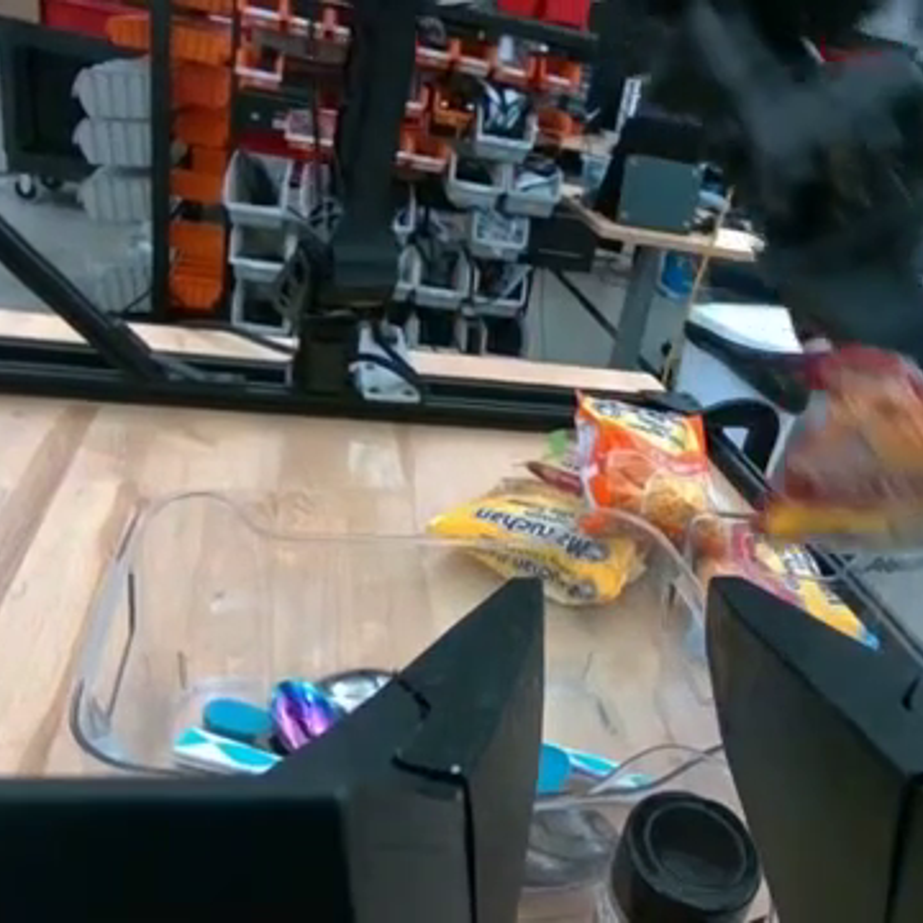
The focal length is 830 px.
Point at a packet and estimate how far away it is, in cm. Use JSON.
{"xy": [519, 521], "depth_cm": 53.9}
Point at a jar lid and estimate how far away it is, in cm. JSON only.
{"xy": [683, 860], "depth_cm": 25.2}
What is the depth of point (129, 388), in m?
0.651
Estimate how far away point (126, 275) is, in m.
2.413
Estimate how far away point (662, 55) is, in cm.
37.4
